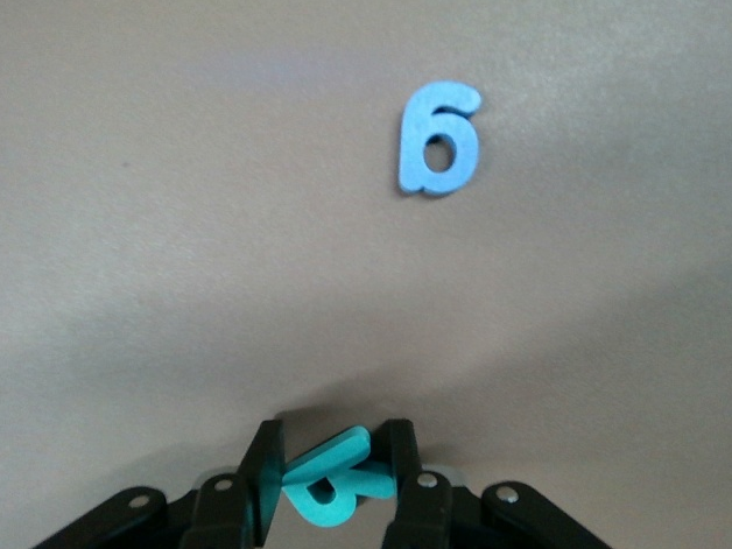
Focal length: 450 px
Input: Pick the nearer of the surface at (x=53, y=516) and the surface at (x=426, y=484). Reply in plain English.
Output: It looks like the surface at (x=426, y=484) is nearer.
Input: I want to know how far the surface at (x=98, y=106) is from the camera. Give it in m. Reply in plain English.
Output: Its depth is about 0.148 m.
Input: Depth reading at the surface at (x=162, y=34)? Give it in m. Reply in plain English.
Output: Depth: 0.145 m.
